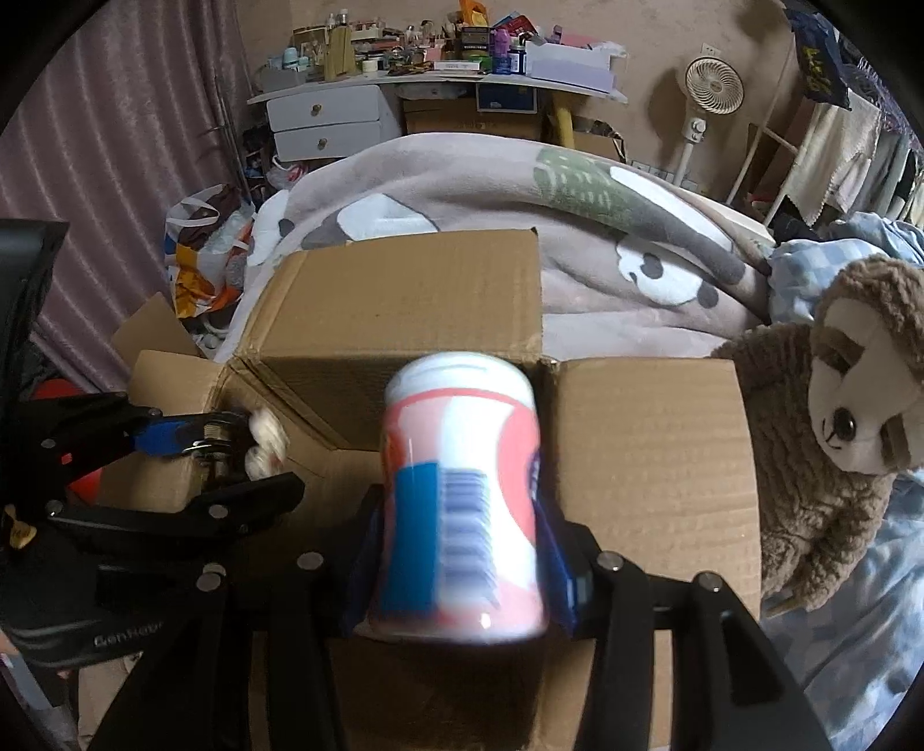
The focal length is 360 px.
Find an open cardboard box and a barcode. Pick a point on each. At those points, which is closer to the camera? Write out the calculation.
Open cardboard box: pixel (404, 307), depth: about 16.6 cm
Barcode: pixel (462, 508), depth: about 8.2 cm
Depths: 8.2 < 16.6
Closer to the camera: barcode
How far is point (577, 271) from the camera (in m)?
0.392
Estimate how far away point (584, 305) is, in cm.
39.0
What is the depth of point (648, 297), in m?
0.373
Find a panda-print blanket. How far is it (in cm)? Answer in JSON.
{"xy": [519, 190], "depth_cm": 37.7}
